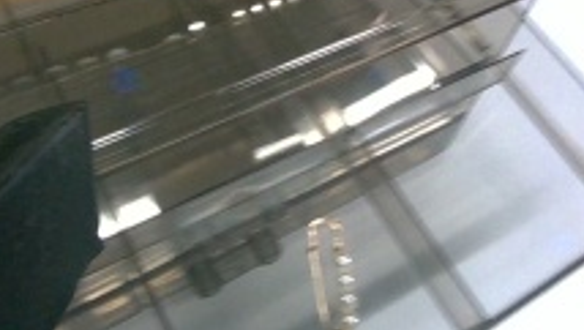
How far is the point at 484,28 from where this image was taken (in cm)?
20.7

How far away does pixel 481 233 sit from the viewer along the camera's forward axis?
26.6cm

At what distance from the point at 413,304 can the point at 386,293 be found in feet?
0.039

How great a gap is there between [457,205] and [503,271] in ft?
0.111

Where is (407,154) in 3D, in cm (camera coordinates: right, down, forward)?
(5.2, -0.5, 26.8)

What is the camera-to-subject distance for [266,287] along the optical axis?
0.243m

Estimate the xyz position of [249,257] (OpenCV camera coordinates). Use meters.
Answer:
(-0.017, 0.036, 0.235)

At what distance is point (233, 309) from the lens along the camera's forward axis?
0.237 meters

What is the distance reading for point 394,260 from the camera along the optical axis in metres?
0.255

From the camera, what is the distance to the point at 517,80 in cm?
21.2

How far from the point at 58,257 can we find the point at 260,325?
0.161 m

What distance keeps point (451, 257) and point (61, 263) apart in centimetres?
20.3

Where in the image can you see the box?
(165, 15)

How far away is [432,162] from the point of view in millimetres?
282

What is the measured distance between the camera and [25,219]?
75 mm
